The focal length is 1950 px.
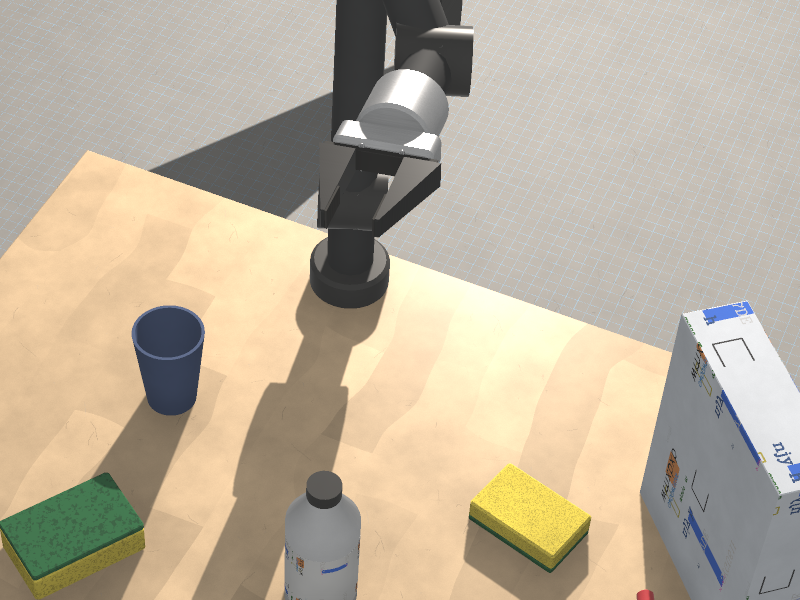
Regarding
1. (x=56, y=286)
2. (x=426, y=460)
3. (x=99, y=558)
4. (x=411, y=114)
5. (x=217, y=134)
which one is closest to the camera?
(x=411, y=114)

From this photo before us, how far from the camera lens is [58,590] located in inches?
67.82

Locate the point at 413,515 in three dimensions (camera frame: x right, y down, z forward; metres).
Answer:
(0.012, 0.198, 1.799)

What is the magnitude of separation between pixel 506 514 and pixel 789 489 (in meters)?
0.327

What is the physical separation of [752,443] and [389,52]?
75.86 inches

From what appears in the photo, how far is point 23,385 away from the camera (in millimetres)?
1880

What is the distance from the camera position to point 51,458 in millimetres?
1823

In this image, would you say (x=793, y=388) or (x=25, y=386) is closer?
(x=793, y=388)

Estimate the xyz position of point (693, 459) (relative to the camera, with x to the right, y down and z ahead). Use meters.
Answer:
(0.252, 0.137, 1.681)

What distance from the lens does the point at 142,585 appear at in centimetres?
173.3

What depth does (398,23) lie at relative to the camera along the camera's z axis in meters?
1.699

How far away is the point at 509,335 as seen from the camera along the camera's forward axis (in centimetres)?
195.4

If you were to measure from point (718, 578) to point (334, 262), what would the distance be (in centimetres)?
51.3

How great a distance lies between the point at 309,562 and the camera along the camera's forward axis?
5.405 ft

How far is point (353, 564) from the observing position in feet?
5.487

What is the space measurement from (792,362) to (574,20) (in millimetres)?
834

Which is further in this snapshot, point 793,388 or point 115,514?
point 115,514
